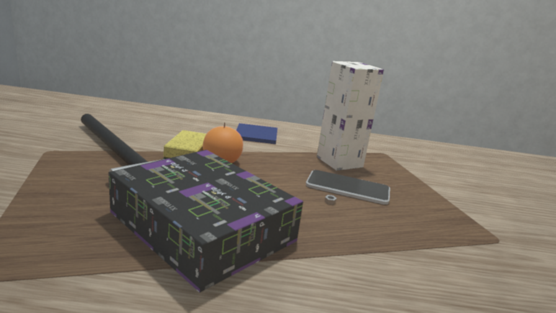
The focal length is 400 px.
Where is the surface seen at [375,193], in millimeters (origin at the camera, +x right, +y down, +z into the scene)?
(164, 63, 673)

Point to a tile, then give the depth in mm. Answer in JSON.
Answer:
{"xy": [257, 133], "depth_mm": 891}

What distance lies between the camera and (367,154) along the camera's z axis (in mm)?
869

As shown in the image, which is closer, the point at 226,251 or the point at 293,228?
the point at 226,251

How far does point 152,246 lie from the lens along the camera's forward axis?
0.47 metres

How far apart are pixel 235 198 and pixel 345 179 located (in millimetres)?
281

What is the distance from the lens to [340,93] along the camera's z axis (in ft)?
2.42

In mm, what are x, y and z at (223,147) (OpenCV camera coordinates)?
(-96, -16, 692)

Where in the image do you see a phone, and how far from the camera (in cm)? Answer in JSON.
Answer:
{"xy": [349, 187], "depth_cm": 68.4}

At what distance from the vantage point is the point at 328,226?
0.57 m

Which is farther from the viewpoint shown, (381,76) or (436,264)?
(381,76)

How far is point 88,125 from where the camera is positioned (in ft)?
2.61

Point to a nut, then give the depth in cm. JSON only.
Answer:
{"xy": [330, 199], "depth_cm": 63.2}

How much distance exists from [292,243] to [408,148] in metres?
0.53

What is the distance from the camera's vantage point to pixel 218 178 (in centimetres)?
53.6

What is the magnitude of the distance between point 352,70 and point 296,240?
33.3cm

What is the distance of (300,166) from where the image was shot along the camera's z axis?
2.517 feet

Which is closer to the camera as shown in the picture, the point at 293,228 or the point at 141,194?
the point at 141,194

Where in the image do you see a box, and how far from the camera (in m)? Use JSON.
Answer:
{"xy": [204, 214], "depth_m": 0.446}

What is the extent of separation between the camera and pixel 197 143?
0.73 m

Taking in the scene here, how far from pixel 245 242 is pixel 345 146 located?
1.206 feet
